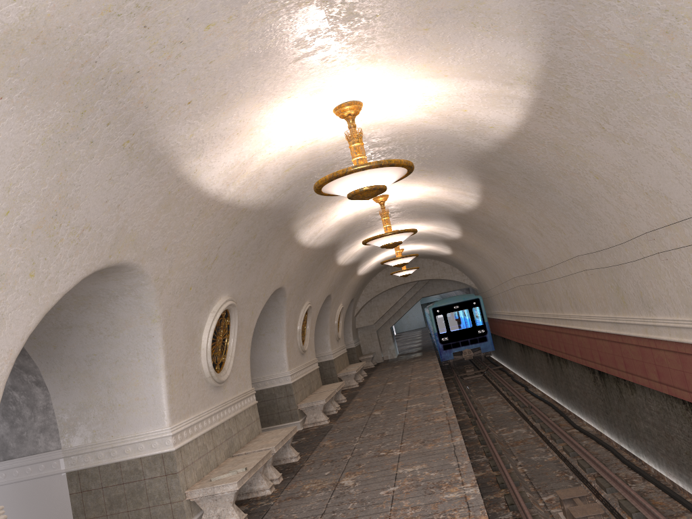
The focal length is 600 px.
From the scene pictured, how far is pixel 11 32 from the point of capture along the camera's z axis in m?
2.89

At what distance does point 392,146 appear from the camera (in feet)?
25.1

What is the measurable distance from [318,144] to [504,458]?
6758 mm

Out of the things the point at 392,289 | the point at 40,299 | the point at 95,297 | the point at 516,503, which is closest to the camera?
the point at 40,299

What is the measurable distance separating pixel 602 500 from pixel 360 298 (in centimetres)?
1735

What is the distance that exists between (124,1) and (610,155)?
172 inches

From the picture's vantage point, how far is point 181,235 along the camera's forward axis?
611 centimetres

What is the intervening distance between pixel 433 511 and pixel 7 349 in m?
3.96

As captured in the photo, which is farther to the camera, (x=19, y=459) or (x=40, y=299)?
(x=19, y=459)

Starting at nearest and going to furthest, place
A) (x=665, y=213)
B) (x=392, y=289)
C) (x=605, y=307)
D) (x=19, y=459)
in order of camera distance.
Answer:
(x=665, y=213)
(x=19, y=459)
(x=605, y=307)
(x=392, y=289)

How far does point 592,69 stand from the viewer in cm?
440

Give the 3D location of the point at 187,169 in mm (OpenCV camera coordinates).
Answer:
(-1403, -799, 5307)

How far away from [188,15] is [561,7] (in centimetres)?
234

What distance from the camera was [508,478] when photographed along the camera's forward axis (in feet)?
29.0

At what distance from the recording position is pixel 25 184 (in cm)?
369

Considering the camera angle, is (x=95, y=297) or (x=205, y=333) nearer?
(x=95, y=297)

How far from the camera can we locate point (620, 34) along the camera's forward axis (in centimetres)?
383

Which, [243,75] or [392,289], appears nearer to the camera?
[243,75]

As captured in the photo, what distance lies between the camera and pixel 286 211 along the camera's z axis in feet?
27.9

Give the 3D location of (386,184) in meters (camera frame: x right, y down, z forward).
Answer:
(0.39, -0.72, 5.79)

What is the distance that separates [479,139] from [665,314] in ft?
9.33

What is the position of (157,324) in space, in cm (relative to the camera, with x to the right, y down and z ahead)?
(-202, 70, 640)

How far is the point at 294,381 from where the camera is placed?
41.6 ft
